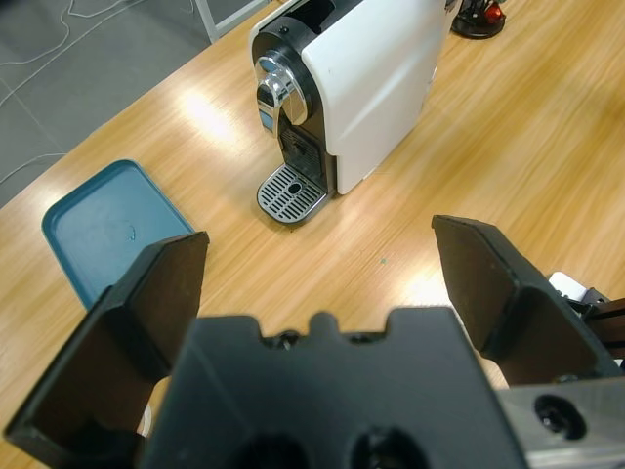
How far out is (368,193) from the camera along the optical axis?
1.386 feet

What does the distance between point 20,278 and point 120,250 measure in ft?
0.505

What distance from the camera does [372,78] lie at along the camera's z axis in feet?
0.915

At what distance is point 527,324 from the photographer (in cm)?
7.6

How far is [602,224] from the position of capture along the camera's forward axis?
38.0 cm

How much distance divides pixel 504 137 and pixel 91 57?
2372 millimetres

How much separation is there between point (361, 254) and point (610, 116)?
0.458 m

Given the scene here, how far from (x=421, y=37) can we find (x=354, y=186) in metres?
0.185

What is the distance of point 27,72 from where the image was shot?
5.752ft

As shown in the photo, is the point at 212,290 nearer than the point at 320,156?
No

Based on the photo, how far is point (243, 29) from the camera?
1.860 feet

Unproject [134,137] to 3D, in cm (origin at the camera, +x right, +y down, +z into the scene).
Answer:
(-31.3, -19.7, 48.9)

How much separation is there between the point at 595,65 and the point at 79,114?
7.107 ft

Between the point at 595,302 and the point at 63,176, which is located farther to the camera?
the point at 63,176

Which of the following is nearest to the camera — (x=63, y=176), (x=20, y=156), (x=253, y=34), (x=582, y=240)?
(x=253, y=34)

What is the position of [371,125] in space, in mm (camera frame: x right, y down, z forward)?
(61, -148, 335)

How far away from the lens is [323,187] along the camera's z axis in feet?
1.284

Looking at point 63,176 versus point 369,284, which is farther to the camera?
point 63,176

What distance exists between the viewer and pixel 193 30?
1755 millimetres

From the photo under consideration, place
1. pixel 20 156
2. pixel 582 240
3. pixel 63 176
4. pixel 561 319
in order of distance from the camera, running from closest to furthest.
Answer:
pixel 561 319
pixel 582 240
pixel 63 176
pixel 20 156

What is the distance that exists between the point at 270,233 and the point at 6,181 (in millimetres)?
1926

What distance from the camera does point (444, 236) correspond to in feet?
0.374

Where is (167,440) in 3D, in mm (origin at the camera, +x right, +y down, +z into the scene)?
(-22, 27, 41)
